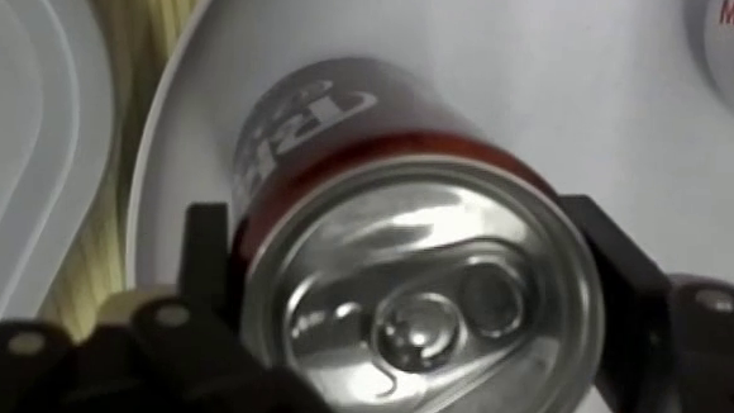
1. Which is the far one, the point at <194, 48> or the point at <600, 193>?
The farther one is the point at <600, 193>.
2. Between the point at <76, 186> and the point at <214, 374>, how far is it?
Roughly 5.0 in.
3. Estimate depth: the point at <304, 8>.
It's roughly 8.8 in from the lens.
4. Please report the distance between the lens and the point at <257, 304>.
I'd say 5.6 in.
5. Given 8 in, is the point at <214, 374> nearer the camera than that? Yes or no?
Yes.
6. Estimate how far from the lens the point at <76, 186> is.
Looks like 8.5 in.
